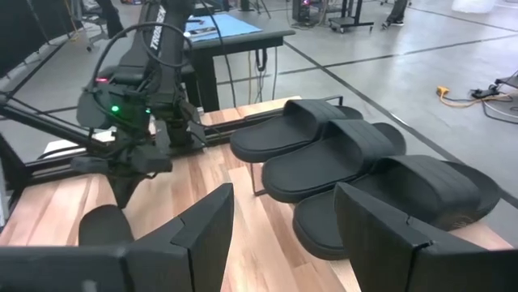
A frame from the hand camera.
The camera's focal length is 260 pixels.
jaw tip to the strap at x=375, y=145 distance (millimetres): 282
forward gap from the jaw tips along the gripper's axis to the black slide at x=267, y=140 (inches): 11
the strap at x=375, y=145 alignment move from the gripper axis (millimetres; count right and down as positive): [143, 65]
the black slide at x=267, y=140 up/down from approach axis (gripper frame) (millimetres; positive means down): 77
